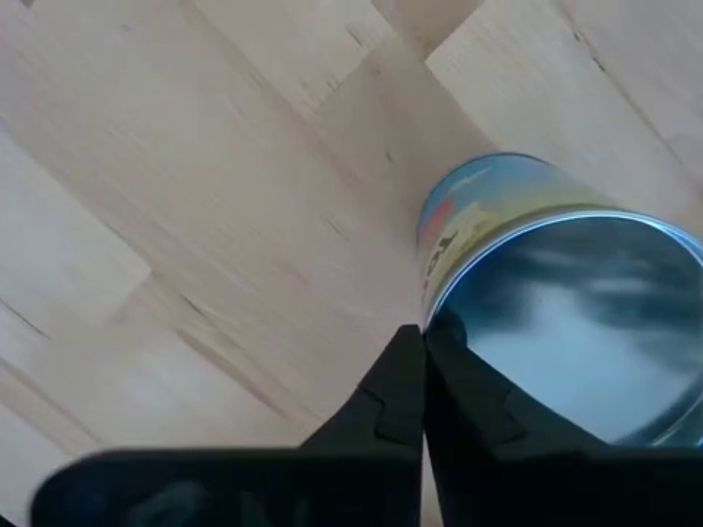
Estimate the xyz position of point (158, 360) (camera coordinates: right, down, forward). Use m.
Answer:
(-0.087, 0.044, 0.221)

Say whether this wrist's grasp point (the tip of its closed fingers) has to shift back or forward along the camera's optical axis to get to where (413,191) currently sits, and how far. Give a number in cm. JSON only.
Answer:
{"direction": "forward", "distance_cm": 7.5}

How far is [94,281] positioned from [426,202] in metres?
0.15

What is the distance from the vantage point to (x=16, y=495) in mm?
259

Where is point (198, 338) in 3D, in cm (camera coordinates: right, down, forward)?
(-6.8, 3.4, 21.5)

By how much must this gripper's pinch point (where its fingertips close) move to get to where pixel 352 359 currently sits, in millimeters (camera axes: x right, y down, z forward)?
(-17, 25, 103)

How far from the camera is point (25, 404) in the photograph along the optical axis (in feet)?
0.78

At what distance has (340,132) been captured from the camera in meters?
0.18

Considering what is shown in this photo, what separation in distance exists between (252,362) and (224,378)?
0.02 m

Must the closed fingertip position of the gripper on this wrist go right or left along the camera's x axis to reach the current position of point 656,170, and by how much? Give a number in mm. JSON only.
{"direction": "right", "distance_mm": 98}

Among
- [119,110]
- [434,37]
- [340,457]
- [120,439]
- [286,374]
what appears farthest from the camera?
[120,439]

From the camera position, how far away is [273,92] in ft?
0.58

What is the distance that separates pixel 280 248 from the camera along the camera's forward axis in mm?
197

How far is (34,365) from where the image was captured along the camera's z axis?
0.23 meters

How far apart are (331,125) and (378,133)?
18 mm

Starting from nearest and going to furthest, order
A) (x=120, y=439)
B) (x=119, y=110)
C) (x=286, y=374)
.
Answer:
1. (x=119, y=110)
2. (x=286, y=374)
3. (x=120, y=439)

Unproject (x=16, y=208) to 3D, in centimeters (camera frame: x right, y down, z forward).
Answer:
(-13.8, -2.3, 20.3)

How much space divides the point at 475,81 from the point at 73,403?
232 millimetres

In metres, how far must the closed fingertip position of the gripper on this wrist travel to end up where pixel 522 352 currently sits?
0.03

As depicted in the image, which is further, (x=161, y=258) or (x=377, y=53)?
(x=161, y=258)

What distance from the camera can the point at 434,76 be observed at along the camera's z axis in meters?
0.17

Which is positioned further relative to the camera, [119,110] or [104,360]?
[104,360]

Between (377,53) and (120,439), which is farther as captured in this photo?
(120,439)

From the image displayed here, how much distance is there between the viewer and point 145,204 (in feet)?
0.65

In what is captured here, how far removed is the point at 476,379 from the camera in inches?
2.86

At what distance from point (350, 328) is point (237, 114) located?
0.10 meters

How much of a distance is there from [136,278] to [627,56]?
8.30 inches
